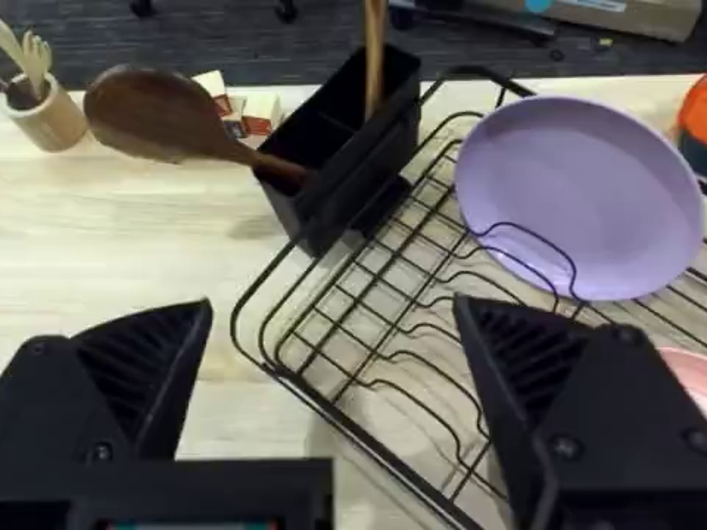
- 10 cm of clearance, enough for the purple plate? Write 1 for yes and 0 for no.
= 0
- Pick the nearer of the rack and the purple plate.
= purple plate
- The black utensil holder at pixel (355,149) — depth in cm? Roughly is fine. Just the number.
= 40
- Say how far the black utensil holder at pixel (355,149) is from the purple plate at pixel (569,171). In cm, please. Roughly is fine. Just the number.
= 16
